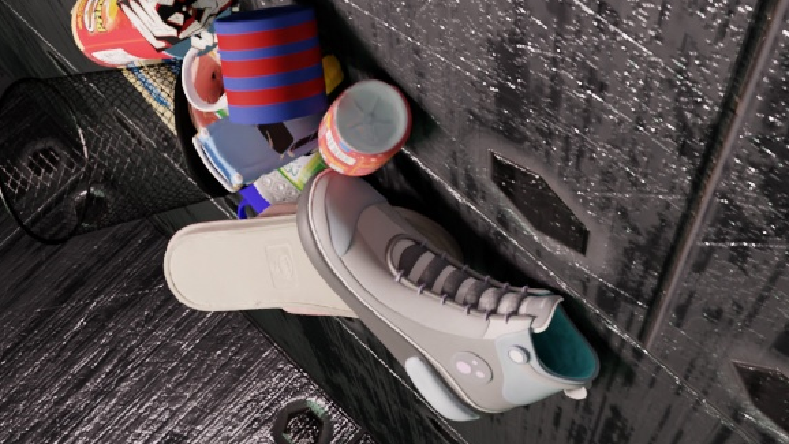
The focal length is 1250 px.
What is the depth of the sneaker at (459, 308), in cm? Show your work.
Opposite edges: (296, 223), (585, 396)
Real span parallel to the image plane ≈ 26.9 cm
Span in pixels = √((585 - 296)² + (396 - 223)²) = 337 px
Depth = focal length · real span / span in pixels = 1250 · 26.9 / 337 = 99.8 cm
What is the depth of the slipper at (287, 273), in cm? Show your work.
Opposite edges: (163, 272), (462, 258)
Real span parallel to the image plane ≈ 27.1 cm
Span in pixels = √((462 - 163)² + (272 - 258)²) = 299 px
Depth = focal length · real span / span in pixels = 1250 · 27.1 / 299 = 113.3 cm
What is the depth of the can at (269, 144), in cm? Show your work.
Opposite edges: (210, 170), (325, 108)
Real span parallel to the image plane ≈ 11.5 cm
Span in pixels = √((325 - 210)² + (170 - 108)²) = 131 px
Depth = focal length · real span / span in pixels = 1250 · 11.5 / 131 = 109.7 cm
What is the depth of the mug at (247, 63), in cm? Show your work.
Opposite edges: (183, 79), (325, 79)
Real span parallel to the image plane ≈ 10.6 cm
Span in pixels = 325 - 183 = 142 px
Depth = focal length · real span / span in pixels = 1250 · 10.6 / 142 = 93.3 cm
